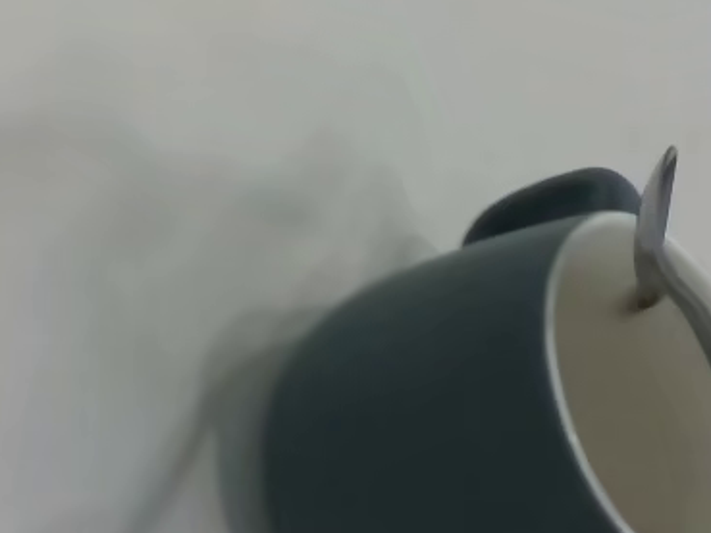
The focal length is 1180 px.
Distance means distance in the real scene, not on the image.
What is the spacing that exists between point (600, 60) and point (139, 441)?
0.906ft

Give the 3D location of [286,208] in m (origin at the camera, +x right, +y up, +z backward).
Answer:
(-0.018, 0.015, -0.313)

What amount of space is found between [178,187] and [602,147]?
0.202 metres

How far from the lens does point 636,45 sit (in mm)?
489

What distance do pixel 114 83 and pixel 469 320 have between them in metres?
0.113

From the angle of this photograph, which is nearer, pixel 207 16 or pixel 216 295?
pixel 216 295

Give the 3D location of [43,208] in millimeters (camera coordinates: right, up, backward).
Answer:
(-67, 12, -262)

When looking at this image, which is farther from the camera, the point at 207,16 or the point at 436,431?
the point at 207,16

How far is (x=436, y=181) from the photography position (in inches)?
14.23

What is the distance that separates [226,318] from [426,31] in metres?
0.144

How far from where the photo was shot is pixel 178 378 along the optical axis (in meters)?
0.270

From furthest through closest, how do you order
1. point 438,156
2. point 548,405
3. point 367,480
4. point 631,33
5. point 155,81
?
point 631,33, point 438,156, point 155,81, point 367,480, point 548,405

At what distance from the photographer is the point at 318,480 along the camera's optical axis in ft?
0.812

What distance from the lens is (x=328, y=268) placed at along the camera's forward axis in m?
0.315

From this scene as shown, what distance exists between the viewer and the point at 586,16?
46.7 centimetres

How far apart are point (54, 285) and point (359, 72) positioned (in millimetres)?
133

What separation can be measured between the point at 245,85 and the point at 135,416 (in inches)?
4.03

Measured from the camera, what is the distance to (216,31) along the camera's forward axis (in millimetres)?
319

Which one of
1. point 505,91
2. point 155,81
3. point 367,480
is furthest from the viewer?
point 505,91

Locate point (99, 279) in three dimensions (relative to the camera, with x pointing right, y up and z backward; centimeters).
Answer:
(-5.6, -0.3, -26.4)

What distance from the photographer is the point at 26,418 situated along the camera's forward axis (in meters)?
0.241

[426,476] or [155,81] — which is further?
[155,81]

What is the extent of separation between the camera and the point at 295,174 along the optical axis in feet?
1.049
